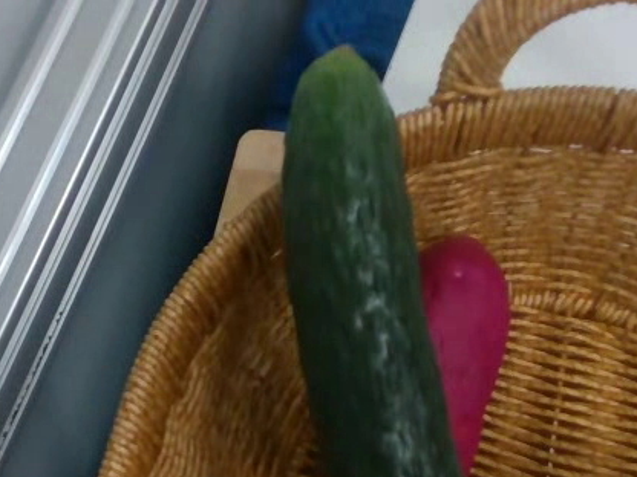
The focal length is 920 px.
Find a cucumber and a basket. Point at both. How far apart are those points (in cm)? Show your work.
Cucumber: pixel (351, 251), depth ≈ 25.6 cm
Basket: pixel (601, 193), depth ≈ 32.4 cm
Offset across the image ≈ 9.8 cm
Depth offset = 32.4 - 25.6 = 6.8 cm
Total distance = √(offset across the image² + depth offset²) = √(9.8² + 6.8²) = 11.9 cm
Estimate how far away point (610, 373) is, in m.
0.333
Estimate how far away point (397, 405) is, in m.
0.245
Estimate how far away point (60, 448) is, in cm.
59.5
